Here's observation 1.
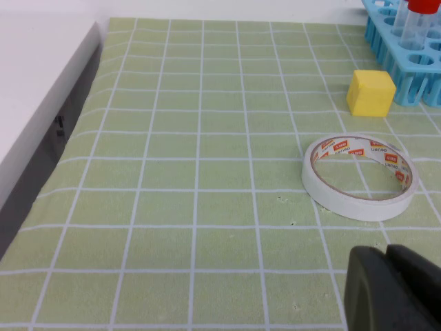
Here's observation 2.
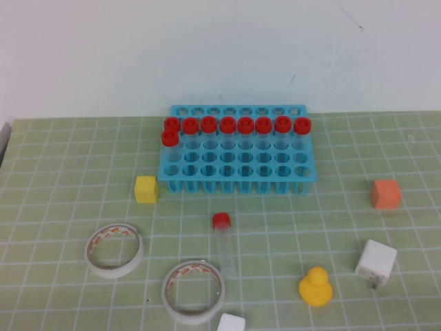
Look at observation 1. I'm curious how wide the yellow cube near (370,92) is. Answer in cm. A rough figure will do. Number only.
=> 5
